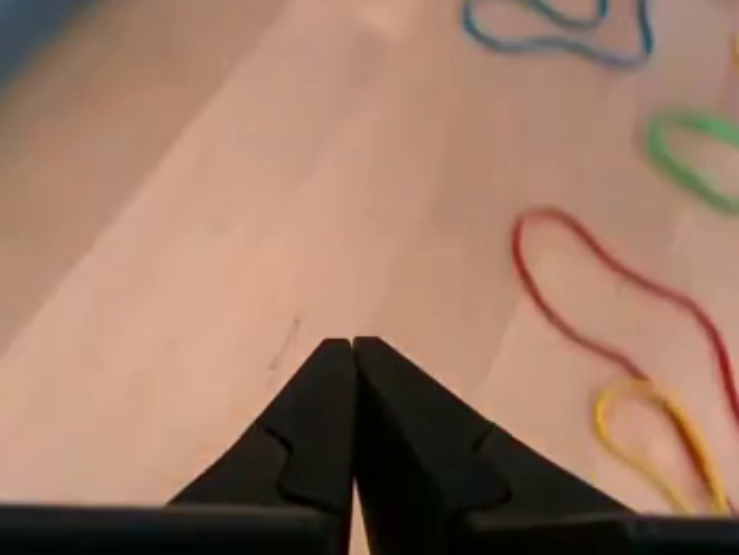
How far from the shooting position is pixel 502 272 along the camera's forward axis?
272 millimetres

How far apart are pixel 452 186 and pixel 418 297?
5.2 cm

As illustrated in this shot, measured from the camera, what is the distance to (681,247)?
0.303 m

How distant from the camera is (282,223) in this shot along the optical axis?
250 mm

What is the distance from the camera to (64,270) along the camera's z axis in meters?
0.217

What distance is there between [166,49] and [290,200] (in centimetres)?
8.1

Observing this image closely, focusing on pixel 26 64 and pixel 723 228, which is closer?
pixel 26 64

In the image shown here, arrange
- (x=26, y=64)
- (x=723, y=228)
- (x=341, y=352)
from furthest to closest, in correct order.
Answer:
1. (x=723, y=228)
2. (x=26, y=64)
3. (x=341, y=352)

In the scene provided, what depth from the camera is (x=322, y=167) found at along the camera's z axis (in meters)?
0.264

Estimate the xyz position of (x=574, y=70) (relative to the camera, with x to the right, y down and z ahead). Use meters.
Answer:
(0.092, -0.095, 0.324)

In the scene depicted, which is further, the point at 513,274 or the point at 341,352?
the point at 513,274

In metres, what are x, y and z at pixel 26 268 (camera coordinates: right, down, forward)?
(-0.115, -0.003, 0.214)

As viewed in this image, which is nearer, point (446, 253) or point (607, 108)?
point (446, 253)

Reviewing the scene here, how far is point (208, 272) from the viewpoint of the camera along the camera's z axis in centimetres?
23.4

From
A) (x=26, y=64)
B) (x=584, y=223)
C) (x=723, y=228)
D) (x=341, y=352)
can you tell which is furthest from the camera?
(x=723, y=228)

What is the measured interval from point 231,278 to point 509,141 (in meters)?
0.135

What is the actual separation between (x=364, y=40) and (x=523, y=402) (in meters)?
0.162

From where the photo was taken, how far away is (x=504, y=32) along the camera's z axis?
320 mm

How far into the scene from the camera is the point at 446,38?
308 mm

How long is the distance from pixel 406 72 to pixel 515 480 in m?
0.252

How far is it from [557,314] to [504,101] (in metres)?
0.096

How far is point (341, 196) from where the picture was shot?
0.858ft

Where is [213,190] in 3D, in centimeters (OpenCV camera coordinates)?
(-5.8, -3.2, 24.5)
